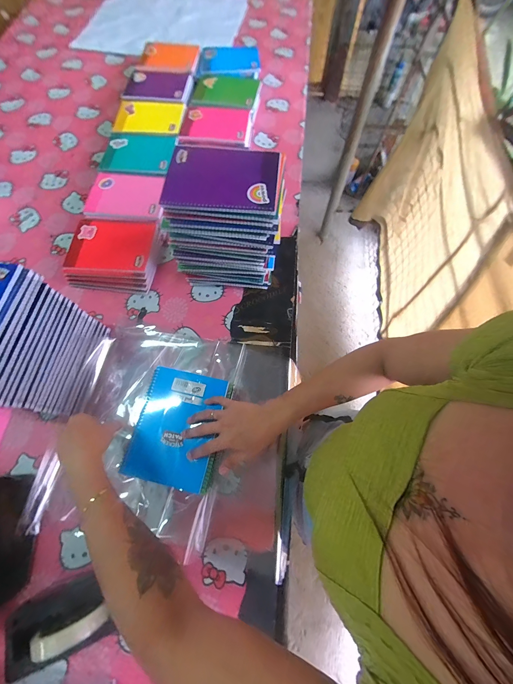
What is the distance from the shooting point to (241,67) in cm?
91.6

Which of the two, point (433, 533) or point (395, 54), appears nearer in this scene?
point (433, 533)

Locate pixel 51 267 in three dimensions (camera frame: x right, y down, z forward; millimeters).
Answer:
(-535, -196, 708)

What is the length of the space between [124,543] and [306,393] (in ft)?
1.03

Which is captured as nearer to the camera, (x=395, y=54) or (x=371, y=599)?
(x=371, y=599)

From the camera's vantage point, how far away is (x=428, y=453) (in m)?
0.23

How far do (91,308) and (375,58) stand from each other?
1.48 m

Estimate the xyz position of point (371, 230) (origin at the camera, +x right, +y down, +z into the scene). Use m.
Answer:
(0.767, -0.742, 1.801)

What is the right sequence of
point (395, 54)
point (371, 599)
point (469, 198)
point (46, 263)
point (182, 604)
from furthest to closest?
point (395, 54), point (469, 198), point (46, 263), point (182, 604), point (371, 599)

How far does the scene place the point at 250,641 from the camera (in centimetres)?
24.4

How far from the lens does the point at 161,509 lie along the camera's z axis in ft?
1.67

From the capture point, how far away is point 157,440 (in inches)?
19.42

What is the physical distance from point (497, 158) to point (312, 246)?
1.11m

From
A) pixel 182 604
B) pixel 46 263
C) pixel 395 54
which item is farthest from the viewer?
pixel 395 54

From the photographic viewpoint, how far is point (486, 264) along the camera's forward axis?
2.754 ft

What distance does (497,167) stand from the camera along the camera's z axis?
0.78m

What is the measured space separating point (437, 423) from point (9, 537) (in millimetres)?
703

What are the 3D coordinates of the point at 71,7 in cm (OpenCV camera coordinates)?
(-83.8, -151.6, 122.7)

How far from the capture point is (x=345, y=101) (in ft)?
5.50

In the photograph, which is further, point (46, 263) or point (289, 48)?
point (289, 48)

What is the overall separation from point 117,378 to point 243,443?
1.091 ft

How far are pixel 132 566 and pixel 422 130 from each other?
184.1 cm

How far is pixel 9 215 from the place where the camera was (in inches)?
30.48
